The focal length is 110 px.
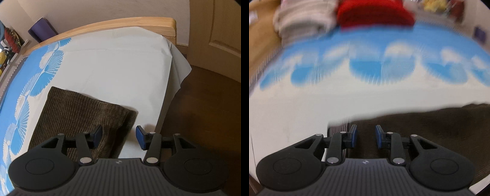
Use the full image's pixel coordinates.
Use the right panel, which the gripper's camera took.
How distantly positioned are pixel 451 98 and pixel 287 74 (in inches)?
27.63

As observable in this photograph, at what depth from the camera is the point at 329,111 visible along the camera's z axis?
0.962 feet

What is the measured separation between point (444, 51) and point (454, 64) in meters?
0.14

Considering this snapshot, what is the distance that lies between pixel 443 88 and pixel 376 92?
233 mm

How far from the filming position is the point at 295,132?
0.839ft

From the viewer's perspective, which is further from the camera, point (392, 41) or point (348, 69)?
point (392, 41)

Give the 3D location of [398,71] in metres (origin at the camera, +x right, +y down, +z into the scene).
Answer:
(0.114, -0.104, 0.380)

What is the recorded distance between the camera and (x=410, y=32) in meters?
0.66

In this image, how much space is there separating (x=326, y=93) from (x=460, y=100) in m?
0.45

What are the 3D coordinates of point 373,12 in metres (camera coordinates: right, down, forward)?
(0.041, -0.588, 0.576)

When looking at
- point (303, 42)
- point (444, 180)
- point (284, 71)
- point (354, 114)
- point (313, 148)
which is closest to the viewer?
point (444, 180)

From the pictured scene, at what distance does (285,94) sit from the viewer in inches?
14.11

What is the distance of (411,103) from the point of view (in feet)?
0.95

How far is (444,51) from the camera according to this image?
0.48 meters

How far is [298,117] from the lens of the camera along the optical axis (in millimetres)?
287

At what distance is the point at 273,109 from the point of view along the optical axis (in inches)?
12.44

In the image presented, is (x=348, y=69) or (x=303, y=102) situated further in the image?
(x=348, y=69)
